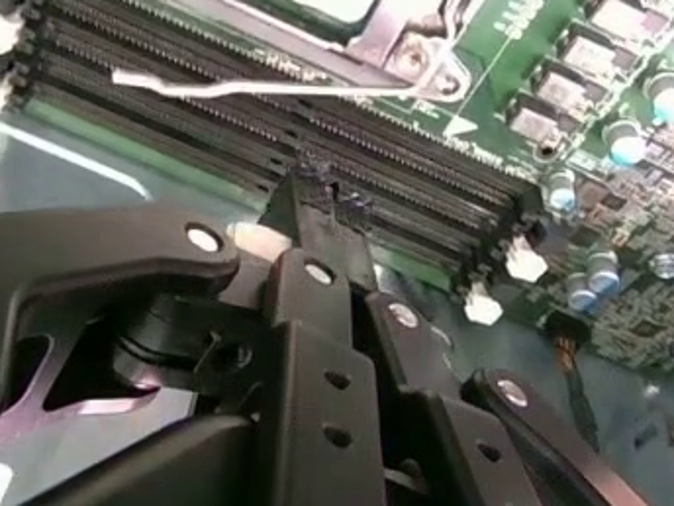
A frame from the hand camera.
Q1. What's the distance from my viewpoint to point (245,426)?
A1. Roughly 8.6 cm

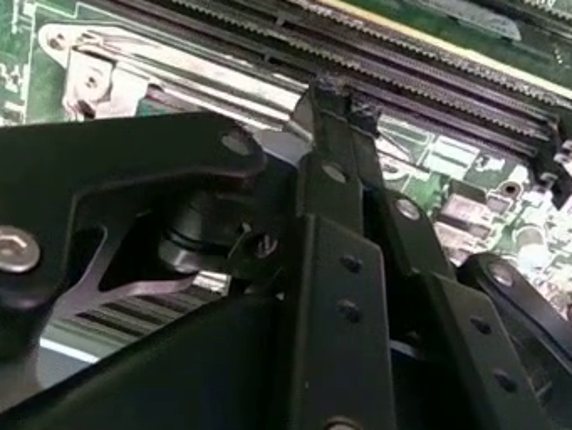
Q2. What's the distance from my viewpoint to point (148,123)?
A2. Roughly 10.5 cm

